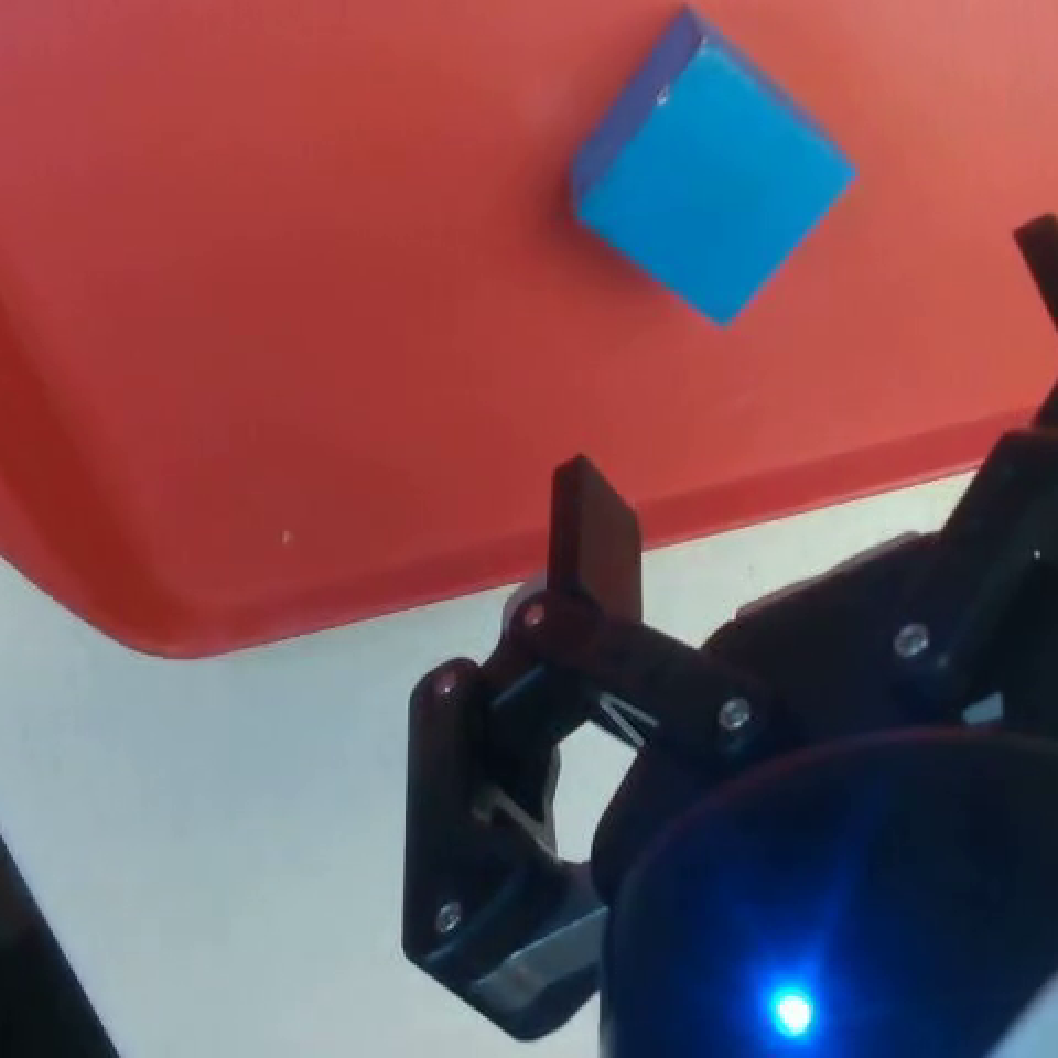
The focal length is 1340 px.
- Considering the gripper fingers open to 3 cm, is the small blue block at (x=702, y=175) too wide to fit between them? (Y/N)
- Y
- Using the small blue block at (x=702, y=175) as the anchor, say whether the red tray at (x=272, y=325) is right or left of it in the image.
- Left
